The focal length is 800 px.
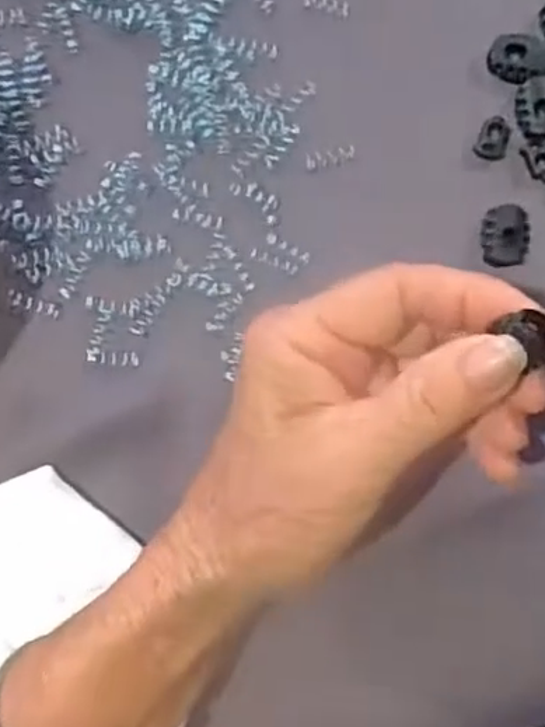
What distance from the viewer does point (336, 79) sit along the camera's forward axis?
29.6cm

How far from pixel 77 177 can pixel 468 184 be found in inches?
5.84

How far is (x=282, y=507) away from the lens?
223 mm

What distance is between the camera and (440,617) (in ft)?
0.974

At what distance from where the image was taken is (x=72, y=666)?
24.4cm

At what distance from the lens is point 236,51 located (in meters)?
0.297

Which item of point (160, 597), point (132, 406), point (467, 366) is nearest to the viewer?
point (467, 366)

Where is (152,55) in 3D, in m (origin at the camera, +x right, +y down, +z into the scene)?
(-0.046, -0.118, 0.299)

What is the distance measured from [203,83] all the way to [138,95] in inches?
1.00

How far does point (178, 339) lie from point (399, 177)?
0.338 ft

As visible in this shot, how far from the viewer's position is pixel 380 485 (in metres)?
0.221

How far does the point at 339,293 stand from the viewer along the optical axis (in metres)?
0.226

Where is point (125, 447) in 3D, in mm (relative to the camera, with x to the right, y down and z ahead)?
(-53, 30, 294)

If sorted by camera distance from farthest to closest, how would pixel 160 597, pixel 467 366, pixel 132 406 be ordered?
pixel 132 406 > pixel 160 597 > pixel 467 366

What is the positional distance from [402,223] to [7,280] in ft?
0.494

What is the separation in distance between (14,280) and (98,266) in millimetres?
33

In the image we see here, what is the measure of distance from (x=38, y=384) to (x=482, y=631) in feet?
0.607

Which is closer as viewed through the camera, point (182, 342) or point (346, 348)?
point (346, 348)

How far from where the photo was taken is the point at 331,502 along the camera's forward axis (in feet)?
0.725

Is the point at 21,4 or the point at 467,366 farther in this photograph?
the point at 21,4

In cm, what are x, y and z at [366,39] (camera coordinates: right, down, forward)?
(3.6, -12.4, 29.7)

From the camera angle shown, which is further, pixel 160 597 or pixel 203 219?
pixel 203 219

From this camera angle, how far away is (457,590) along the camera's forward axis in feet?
0.971
